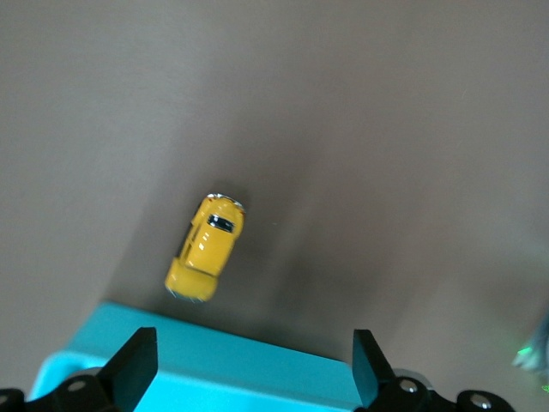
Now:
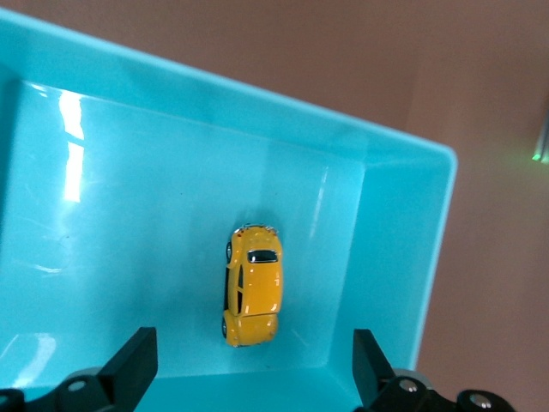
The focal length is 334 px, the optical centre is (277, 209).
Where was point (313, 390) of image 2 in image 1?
out of view
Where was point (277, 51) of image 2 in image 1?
[288, 291]
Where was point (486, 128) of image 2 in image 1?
[457, 346]
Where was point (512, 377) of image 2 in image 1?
out of view
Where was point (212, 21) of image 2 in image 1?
[245, 271]
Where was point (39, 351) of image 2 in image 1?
out of view
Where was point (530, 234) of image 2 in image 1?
out of view
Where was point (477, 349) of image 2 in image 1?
out of view
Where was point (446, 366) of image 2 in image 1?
out of view
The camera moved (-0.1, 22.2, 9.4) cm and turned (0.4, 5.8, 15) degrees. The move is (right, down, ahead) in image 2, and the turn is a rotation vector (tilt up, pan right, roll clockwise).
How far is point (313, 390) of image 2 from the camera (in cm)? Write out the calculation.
In image 1: out of view, so can't triangulate
Depth ≈ 28.1 cm
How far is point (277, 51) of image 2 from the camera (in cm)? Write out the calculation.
In image 1: (288, 291)
Lens distortion: small
Corrected for the turn = (288, 291) rotated by (-0.4, -5.8, -15) degrees = (276, 292)
Shift in y = 292 - 51 = 241 px
Pixels from centre = 292 - 209 = 83 px
Depth = (focal length × move down - pixels from centre × move ahead) / shift = (334 × 22.2 - 83 × 9.4) / 241 = (7414.8 - 780.2) / 241 = 6634.6 / 241 = 27.5 cm
